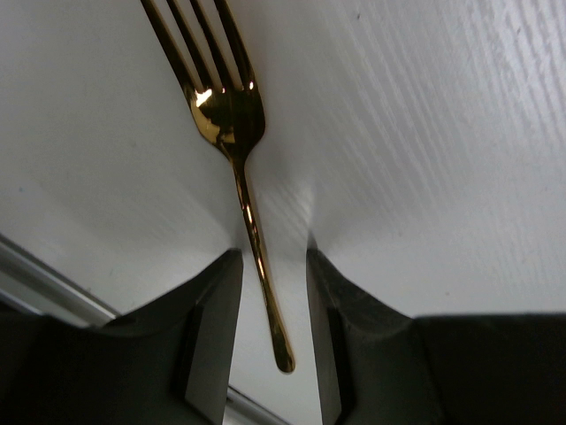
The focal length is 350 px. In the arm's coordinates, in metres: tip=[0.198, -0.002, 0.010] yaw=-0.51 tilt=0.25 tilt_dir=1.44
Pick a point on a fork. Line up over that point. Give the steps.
Fork: pixel (226, 111)
Going straight down, the gripper lands at: (272, 254)
Gap right in the image: about -0.011 m
Gap up in the image: about 0.065 m
Image right, in the arm's axes = (cos(yaw), sin(yaw)) = (cos(-0.51), sin(-0.51)) = (0.873, -0.488)
Image up, in the arm's axes = (-sin(yaw), cos(yaw)) = (0.488, 0.873)
Move = gap right * image right + gap up * image up = -0.011 * (0.873, -0.488) + 0.065 * (0.488, 0.873) = (0.022, 0.062) m
Target = tip + move = (0.198, -0.002) + (0.022, 0.062) = (0.220, 0.060) m
Length of the move = sqrt(0.022^2 + 0.062^2) = 0.066 m
Lined up before the move (within 0.02 m)? 0.066 >= 0.02, so no
